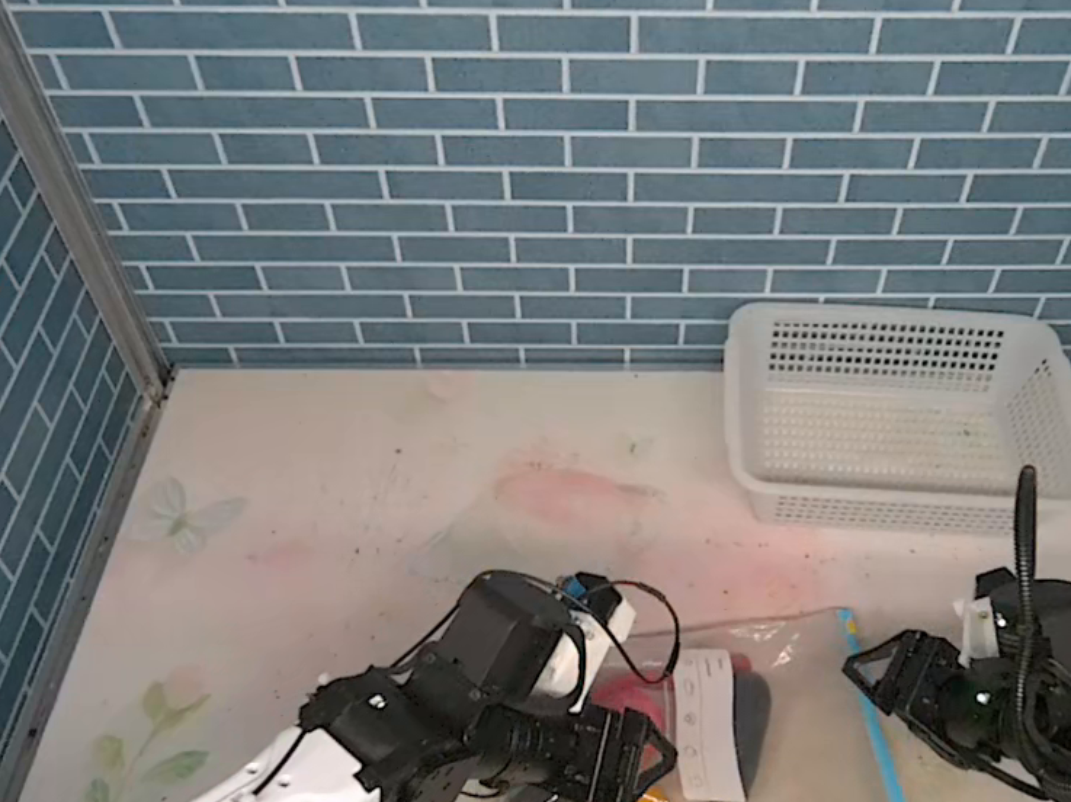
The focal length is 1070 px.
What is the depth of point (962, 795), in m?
0.92
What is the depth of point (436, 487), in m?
1.13
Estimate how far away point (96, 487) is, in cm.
116.9
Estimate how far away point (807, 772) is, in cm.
92.7
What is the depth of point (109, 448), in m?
1.19
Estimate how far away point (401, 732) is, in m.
0.58
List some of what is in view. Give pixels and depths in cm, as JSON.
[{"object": "white plastic mesh basket", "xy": [875, 417], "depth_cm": 118.9}]
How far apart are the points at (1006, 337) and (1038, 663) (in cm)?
55.5
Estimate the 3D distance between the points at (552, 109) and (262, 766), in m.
0.69
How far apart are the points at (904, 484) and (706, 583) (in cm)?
24.5
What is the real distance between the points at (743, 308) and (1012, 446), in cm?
32.6
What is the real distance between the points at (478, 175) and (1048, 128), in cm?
55.7
